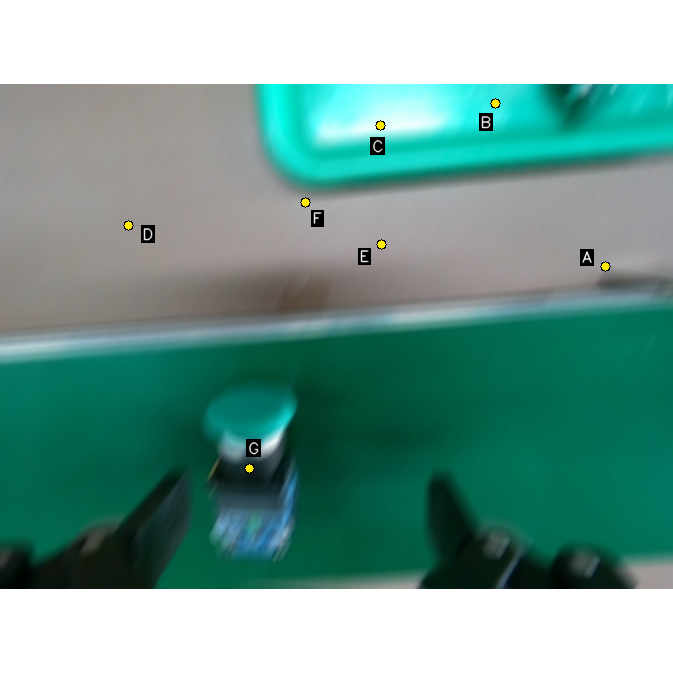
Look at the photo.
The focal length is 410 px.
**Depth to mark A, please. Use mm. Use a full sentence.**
Relative to the camera, mark A sits at a depth of 251 mm.

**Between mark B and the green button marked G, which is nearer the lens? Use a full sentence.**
Of the green button marked G and mark B, the camera is closer to the green button marked G.

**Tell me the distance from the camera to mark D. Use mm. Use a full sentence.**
The z-distance from the camera to mark D is 243 mm.

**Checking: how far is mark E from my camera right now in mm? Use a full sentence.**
The camera sees mark E at a depth of 247 mm.

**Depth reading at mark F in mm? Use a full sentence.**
The picture puts mark F at a depth of 240 mm.

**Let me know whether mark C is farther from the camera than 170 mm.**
Yes

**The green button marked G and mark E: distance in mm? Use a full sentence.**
The estimated distance from mark E to the green button marked G is 150 mm.

